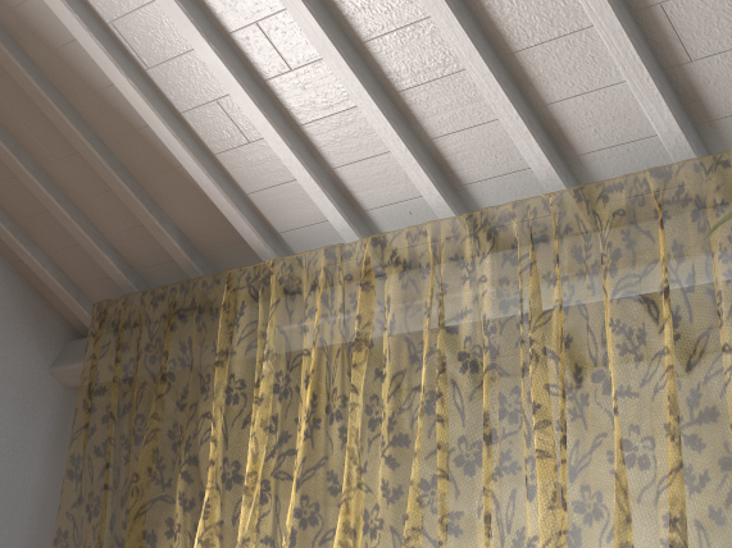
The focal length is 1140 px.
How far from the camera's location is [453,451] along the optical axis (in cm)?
1268

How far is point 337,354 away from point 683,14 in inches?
365

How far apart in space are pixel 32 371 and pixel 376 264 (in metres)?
8.40

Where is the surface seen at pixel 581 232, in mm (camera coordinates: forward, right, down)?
(11556, 2171, -424)

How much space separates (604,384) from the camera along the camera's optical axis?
11822 mm

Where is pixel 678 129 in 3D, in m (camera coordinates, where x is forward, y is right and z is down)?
(3.25, 0.89, -0.41)

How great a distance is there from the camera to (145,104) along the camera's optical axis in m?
4.00

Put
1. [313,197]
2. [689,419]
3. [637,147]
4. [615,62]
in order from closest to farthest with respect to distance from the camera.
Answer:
[615,62]
[637,147]
[313,197]
[689,419]

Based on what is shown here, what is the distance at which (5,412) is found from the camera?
5109 millimetres

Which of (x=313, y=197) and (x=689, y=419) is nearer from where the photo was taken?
(x=313, y=197)

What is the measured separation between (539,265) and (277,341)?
358cm

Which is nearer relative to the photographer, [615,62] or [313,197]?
[615,62]

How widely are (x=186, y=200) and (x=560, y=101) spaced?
165cm

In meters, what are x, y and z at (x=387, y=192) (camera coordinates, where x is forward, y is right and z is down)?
(3.97, 0.08, -0.29)

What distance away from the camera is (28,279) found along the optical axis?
531cm

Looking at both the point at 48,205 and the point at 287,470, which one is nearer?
the point at 48,205

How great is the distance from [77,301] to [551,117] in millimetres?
2614

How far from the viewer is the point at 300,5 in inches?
134

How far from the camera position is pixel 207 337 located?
47.4 ft

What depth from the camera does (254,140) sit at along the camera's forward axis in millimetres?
4022

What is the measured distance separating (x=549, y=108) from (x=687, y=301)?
8.35 metres

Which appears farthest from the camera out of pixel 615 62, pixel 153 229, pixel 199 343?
pixel 199 343

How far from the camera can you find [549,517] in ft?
59.4
